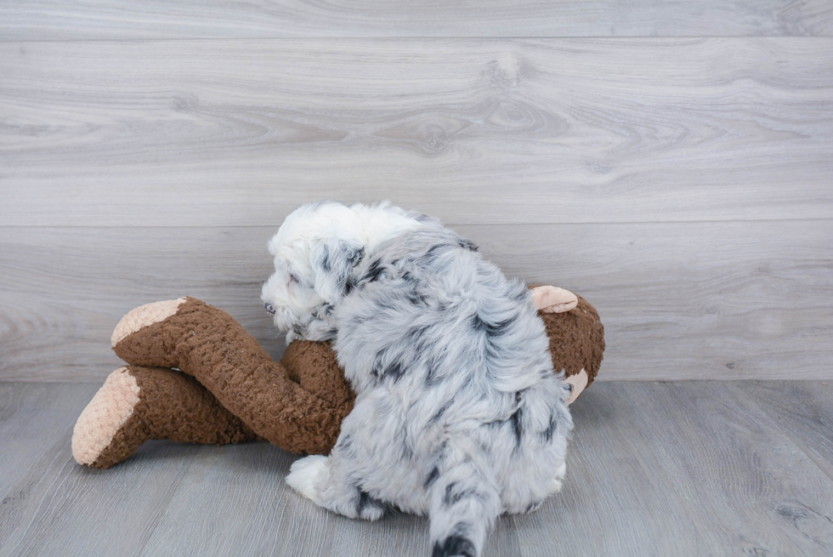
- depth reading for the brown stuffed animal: 29.3 inches
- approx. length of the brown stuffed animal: 17.3 inches
